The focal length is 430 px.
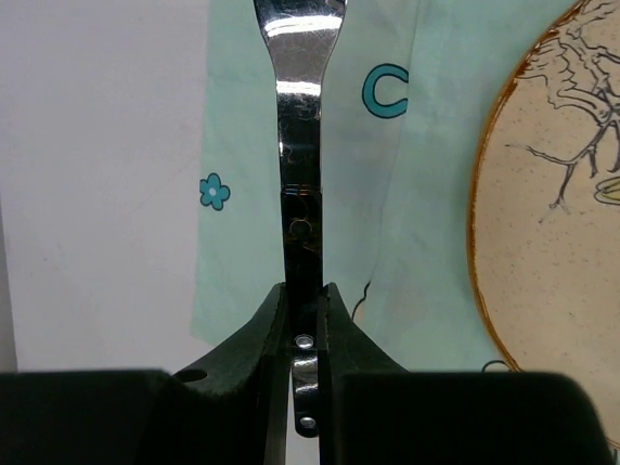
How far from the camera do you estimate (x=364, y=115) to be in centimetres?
21.9

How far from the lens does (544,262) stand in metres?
0.184

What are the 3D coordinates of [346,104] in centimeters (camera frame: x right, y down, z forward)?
(1.9, -6.6, 22.3)

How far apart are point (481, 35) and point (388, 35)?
4.3 cm

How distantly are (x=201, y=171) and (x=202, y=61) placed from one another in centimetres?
6.8

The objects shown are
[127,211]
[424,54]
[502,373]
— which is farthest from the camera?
[127,211]

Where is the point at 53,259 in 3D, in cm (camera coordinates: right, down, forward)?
(-23.6, 2.5, 39.9)

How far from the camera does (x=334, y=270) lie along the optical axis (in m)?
0.247

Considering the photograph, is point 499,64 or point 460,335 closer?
point 499,64

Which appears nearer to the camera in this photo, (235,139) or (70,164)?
(235,139)

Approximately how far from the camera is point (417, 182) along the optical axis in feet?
0.694

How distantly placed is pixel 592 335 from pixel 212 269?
8.80 inches

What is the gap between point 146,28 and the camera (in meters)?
0.283

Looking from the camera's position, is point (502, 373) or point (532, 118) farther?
point (532, 118)

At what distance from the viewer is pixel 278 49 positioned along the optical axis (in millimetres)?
108

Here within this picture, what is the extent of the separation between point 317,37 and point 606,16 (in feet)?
0.390

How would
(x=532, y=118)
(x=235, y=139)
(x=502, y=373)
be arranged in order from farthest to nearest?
(x=235, y=139)
(x=532, y=118)
(x=502, y=373)

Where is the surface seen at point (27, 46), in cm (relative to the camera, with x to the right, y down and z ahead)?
(-22.9, -15.1, 35.2)

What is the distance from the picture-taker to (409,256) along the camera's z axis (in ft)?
0.728

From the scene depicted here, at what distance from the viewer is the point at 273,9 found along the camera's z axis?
0.105 m

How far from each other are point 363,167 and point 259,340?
5.85 inches

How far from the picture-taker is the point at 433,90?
19.9 cm

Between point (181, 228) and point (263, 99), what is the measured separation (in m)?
0.113
